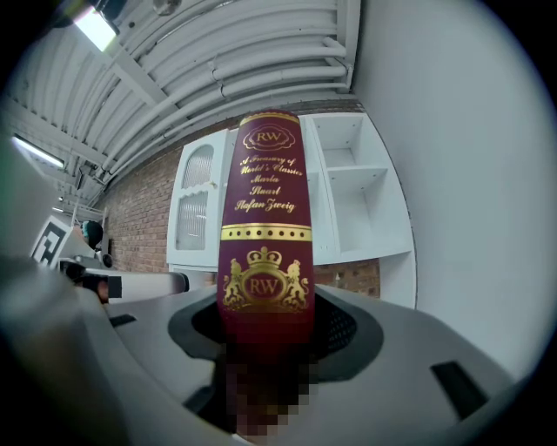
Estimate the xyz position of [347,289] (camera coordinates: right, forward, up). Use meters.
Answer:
(0.371, 0.613, -0.367)

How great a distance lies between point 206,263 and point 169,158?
57.25 inches

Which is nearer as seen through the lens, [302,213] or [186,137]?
[302,213]

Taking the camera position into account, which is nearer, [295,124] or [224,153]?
[295,124]

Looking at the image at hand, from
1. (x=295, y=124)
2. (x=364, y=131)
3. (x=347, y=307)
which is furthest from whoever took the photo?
(x=364, y=131)

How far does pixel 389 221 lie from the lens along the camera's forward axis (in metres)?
0.449

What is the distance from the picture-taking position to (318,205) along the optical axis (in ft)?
1.825

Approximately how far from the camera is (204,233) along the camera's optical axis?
47.2 cm

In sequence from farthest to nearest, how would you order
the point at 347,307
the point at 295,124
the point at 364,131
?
the point at 364,131 > the point at 295,124 > the point at 347,307

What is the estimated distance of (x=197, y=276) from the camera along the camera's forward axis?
620 millimetres

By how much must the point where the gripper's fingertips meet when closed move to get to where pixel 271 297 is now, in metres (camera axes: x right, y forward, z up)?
(0.003, -0.048, 0.016)

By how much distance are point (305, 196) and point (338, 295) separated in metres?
0.068

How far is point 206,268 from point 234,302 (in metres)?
0.479

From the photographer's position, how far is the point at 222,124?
1060 millimetres

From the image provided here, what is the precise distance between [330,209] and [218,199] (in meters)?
0.413

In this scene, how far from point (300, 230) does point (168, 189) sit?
4.716 feet

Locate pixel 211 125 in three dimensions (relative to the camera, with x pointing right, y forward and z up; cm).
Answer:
(-68.4, 109.2, 98.2)

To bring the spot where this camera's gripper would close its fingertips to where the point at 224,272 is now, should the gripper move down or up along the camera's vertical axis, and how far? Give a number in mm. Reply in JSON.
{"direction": "up", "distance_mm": 27}

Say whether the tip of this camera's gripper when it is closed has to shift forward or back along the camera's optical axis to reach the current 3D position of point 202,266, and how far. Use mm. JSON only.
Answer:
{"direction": "forward", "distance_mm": 334}

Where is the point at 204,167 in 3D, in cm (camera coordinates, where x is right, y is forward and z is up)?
(-34.8, 54.3, 25.2)

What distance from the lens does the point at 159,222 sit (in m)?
0.952

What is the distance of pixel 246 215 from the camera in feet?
0.218

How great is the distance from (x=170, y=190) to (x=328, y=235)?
1.345m

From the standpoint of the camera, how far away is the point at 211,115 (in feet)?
3.622

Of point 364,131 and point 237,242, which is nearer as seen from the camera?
point 237,242

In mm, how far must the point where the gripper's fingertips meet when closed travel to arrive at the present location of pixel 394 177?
584

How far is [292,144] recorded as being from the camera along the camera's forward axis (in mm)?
86
